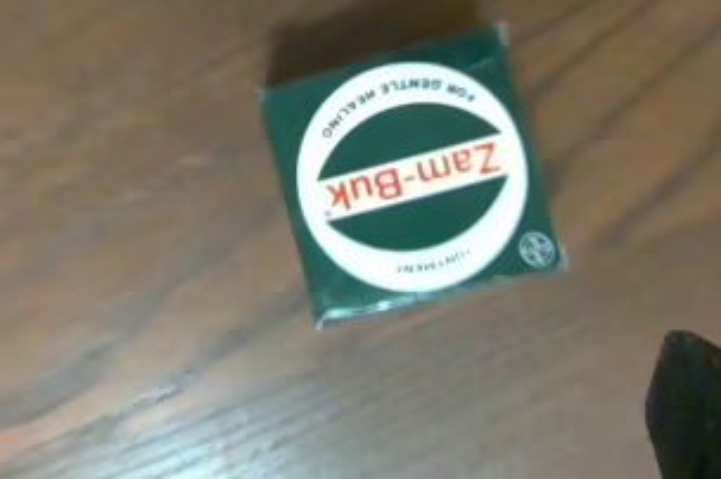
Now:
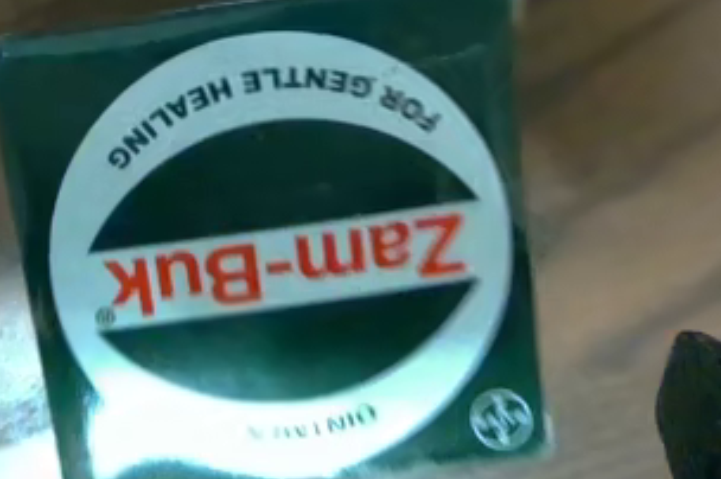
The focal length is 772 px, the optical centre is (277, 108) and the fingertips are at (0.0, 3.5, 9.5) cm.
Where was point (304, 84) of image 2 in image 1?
[409, 86]
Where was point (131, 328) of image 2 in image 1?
[340, 218]
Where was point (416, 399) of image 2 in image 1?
[489, 242]
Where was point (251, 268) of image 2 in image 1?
[396, 180]
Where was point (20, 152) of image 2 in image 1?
[277, 139]
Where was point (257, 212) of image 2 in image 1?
[395, 151]
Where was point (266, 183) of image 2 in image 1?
[398, 136]
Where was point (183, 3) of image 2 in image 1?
[346, 61]
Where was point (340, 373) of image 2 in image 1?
[446, 231]
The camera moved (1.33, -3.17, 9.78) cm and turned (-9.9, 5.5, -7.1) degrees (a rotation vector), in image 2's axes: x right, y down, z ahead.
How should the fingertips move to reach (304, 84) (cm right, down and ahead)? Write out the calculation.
Match in image 1: (409, 86)
Lens distortion: small
With the camera's turn undone = (409, 86) rotated by (9.9, -5.5, 7.1) degrees = (345, -36)
Disparity in y = -36 - 84 = -120 px
Pixels from centre = -36 - 108 = -144 px
Depth = (focal length * move down - pixels from centre * move ahead) / disparity = (772 * (-3.17) - (-144) * 9.78) / (-120) = (-2447.24 - (-1408.32)) / (-120) = -1038.92 / (-120) = 8.7 cm
Right of the camera = (x - centre x) * depth / focal length = (304 - 277) * 8.7 / 772 = 0.3 cm
Down from the camera = (y - centre y) * depth / focal length = (84 - 108) * 8.7 / 772 = -0.3 cm
From the fingertips = (right, down, depth) - fingertips = (0.3, -0.3, 8.7) - (0.0, 3.5, 9.5) = (0.3, -3.8, -0.8) cm
Would closing now pinch that exact spot? no
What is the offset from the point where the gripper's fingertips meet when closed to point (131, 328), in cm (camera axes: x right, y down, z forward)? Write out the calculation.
Match in image 1: (340, 218)
Lens distortion: small
With the camera's turn undone = (340, 218) rotated by (9.9, -5.5, 7.1) degrees = (260, 86)
Disparity in y = 86 - 328 = -242 px
Pixels from centre = 86 - 108 = -22 px
Depth = (focal length * move down - pixels from centre * move ahead) / disparity = (772 * (-3.17) - (-22) * 9.78) / (-242) = (-2447.24 - (-215.16)) / (-242) = -2232.08 / (-242) = 9.2 cm
Right of the camera = (x - centre x) * depth / focal length = (131 - 277) * 9.2 / 772 = -1.7 cm
Down from the camera = (y - centre y) * depth / focal length = (328 - 108) * 9.2 / 772 = 2.6 cm
From the fingertips = (right, down, depth) - fingertips = (-1.7, 2.6, 9.2) - (0.0, 3.5, 9.5) = (-1.7, -0.9, -0.3) cm
Would closing now pinch that exact spot? yes
